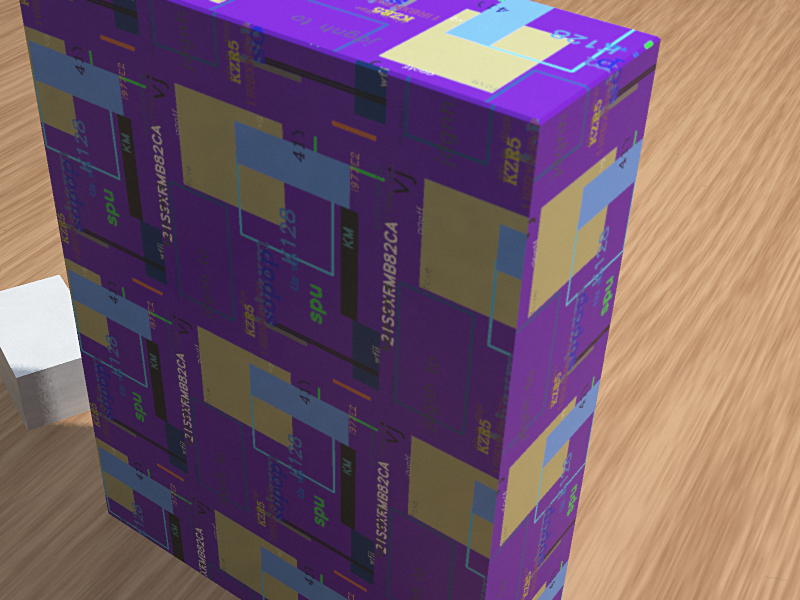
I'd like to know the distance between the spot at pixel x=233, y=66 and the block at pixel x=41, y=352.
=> 0.234 m
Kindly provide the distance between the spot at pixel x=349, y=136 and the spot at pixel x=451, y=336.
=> 0.054 m
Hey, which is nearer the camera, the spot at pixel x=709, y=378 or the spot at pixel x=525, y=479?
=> the spot at pixel x=525, y=479
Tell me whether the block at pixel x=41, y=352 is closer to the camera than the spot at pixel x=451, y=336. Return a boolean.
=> false
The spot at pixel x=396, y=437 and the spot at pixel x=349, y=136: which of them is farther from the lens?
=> the spot at pixel x=396, y=437
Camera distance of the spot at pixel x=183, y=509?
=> 0.394 m
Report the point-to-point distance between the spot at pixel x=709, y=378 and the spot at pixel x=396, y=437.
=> 0.251 m
